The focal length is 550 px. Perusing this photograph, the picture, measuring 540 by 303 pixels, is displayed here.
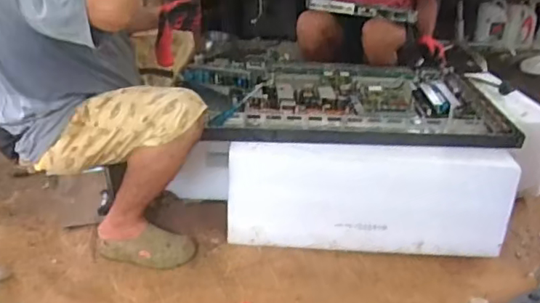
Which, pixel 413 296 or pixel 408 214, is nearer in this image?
pixel 413 296

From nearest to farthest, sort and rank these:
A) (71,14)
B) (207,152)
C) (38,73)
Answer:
1. (71,14)
2. (38,73)
3. (207,152)

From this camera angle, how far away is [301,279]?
1.455 meters

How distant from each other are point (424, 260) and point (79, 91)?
1.068 meters

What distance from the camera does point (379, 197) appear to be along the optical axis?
62.89 inches

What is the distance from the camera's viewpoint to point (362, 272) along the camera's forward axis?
1542mm

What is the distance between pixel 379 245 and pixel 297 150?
39.7 cm

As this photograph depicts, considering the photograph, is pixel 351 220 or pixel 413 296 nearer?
pixel 413 296

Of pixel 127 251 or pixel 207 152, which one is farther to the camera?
pixel 207 152

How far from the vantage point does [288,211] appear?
62.12 inches

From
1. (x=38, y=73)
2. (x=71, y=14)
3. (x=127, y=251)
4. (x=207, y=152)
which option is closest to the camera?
(x=71, y=14)

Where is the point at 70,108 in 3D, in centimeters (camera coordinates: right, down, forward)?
(-49.0, -10.6, 140.3)

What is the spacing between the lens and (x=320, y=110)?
1.643m

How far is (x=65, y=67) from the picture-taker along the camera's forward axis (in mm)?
1364

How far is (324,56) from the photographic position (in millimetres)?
2193

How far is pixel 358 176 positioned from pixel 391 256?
262mm

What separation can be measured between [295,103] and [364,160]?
0.271m

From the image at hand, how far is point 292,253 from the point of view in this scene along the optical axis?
157.6 cm

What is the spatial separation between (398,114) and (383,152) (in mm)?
178

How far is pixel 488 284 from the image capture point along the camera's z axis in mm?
1499

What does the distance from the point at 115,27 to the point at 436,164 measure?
0.941 metres

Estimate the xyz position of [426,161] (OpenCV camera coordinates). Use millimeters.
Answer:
(458, 30, 1568)

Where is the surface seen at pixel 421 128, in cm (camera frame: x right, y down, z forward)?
(46.5, -7.1, 164.8)
